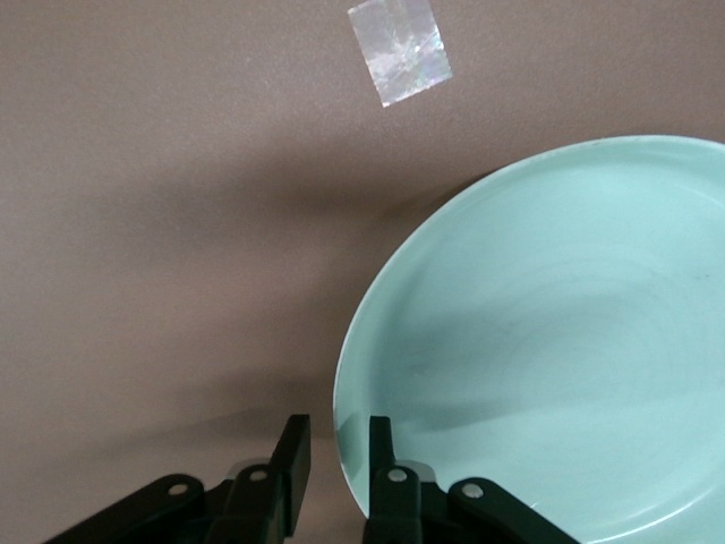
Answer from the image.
- camera range to point x=637, y=439: 0.173m
- the green plate at x=544, y=340 depth value: 0.159m
- point x=37, y=195 depth: 0.144m
- point x=225, y=422 camera range: 0.171m
- point-to-point distance the green plate at x=544, y=340–point x=37, y=195: 0.181m
- depth reading for point x=151, y=256: 0.151m
- point x=7, y=346 distance to camera: 0.160m
- depth to point x=229, y=313: 0.157m
